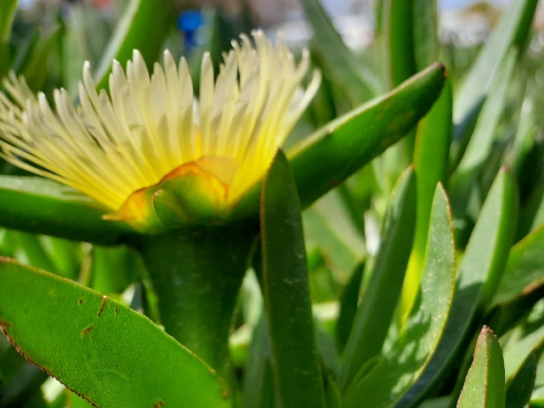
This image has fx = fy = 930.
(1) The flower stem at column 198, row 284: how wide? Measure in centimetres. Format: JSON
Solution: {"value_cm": 2.1}
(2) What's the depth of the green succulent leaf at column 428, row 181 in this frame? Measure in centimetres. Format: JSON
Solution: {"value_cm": 25.3}
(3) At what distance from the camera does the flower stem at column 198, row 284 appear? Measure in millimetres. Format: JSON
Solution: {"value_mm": 223}
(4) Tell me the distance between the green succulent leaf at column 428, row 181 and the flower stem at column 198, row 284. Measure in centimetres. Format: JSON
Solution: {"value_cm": 7.2}
